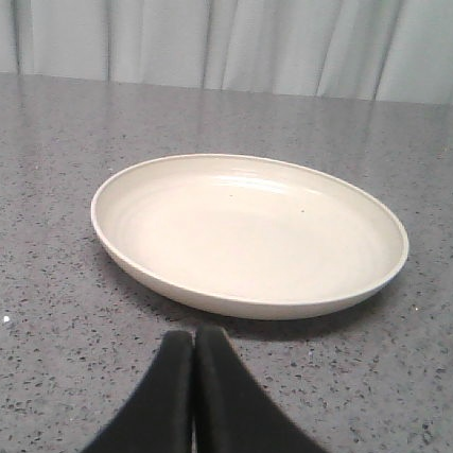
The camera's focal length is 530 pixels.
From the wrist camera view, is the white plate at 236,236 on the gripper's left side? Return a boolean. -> false
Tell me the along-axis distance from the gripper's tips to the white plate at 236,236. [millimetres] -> 225 millimetres
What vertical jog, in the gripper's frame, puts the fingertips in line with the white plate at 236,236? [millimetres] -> 60 millimetres down
